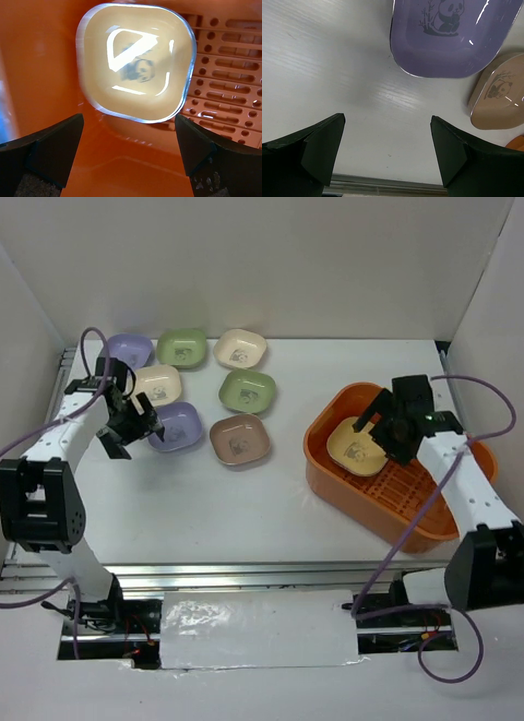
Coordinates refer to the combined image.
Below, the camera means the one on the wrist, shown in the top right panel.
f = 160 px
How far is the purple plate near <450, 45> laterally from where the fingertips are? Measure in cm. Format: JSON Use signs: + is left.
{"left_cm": -8.4}
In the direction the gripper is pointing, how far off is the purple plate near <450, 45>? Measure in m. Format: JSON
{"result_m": 0.116}
